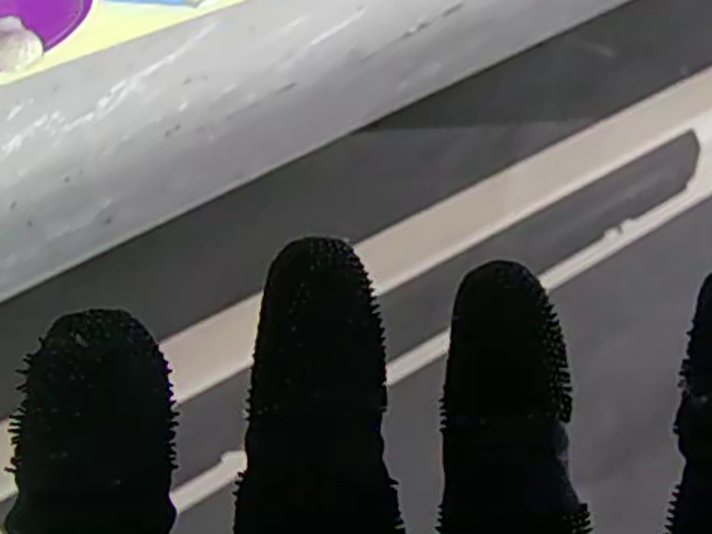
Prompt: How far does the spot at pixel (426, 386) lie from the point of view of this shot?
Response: 59.2 centimetres

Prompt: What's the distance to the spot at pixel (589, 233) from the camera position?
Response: 63.4 centimetres

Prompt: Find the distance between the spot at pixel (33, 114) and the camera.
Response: 31.4 centimetres

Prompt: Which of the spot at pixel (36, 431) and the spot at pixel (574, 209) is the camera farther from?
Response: The spot at pixel (574, 209)

